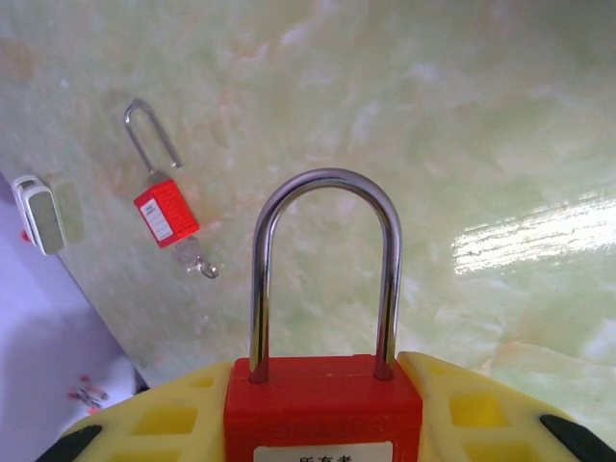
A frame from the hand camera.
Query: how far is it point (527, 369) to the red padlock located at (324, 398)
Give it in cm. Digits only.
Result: 16.3
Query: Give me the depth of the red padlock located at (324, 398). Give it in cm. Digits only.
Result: 7.2
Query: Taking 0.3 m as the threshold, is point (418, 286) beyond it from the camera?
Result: Nope
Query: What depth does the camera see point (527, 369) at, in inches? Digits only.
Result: 7.4
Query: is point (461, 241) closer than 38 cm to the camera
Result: Yep
